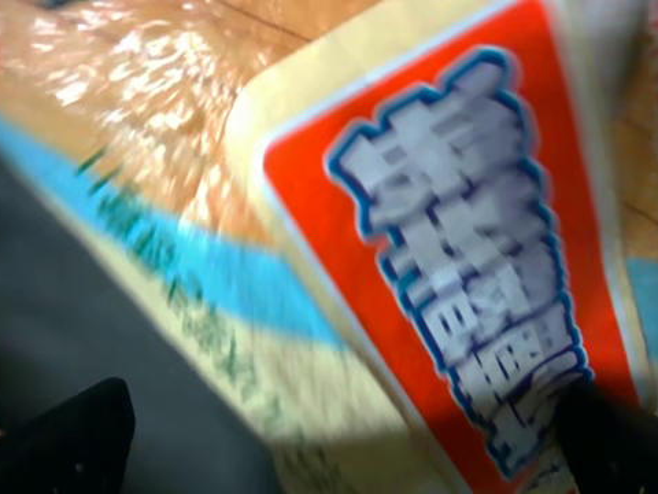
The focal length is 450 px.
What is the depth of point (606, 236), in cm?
7.1
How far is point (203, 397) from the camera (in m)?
0.12
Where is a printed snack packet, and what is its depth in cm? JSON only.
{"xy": [421, 157], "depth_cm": 6.4}
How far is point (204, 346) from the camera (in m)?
0.07
